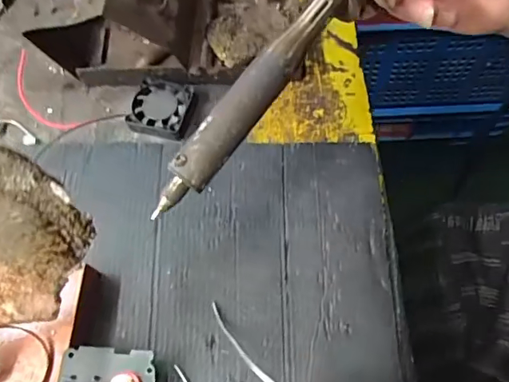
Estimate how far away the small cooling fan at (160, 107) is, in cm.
34.5
